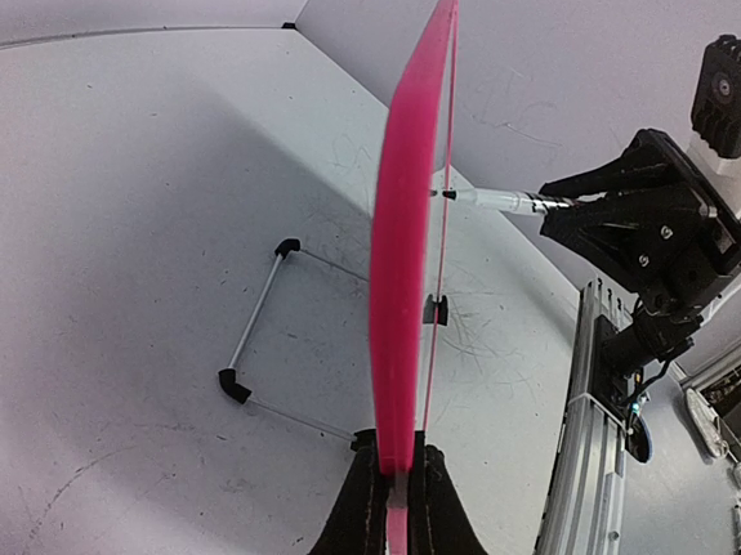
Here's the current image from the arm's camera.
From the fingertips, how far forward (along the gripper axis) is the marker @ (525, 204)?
Approximately 11.4 centimeters.
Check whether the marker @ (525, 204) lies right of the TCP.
Yes.
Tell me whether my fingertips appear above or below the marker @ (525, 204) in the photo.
Below.
